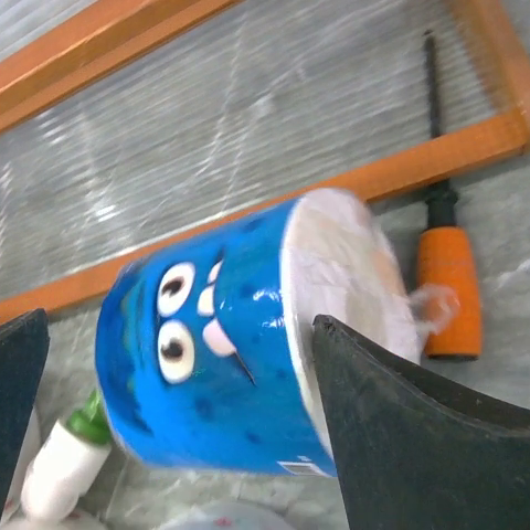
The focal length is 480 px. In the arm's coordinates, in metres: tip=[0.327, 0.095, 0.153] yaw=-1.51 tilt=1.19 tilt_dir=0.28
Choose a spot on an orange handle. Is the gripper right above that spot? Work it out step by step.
Orange handle: pixel (445, 251)
Going straight down, the gripper lands at: (203, 329)
Error right in the picture ≈ 0.078 m
Error up in the picture ≈ 0.045 m
Picture right, in the arm's axes = (cos(yaw), sin(yaw)) = (cos(-1.51), sin(-1.51)) = (0.061, -0.998)
Picture up, in the arm's axes = (-sin(yaw), cos(yaw)) = (0.998, 0.061)
Move = error right × picture right + error up × picture up = 0.078 × (0.061, -0.998) + 0.045 × (0.998, 0.061) = (0.050, -0.075) m
Goal = tip + move = (0.327, 0.095) + (0.050, -0.075) = (0.377, 0.020) m
Length of the move = √(0.050² + (-0.075)²) = 0.090 m
Lined up (within 0.02 m)? 0.090 ≥ 0.02, so no
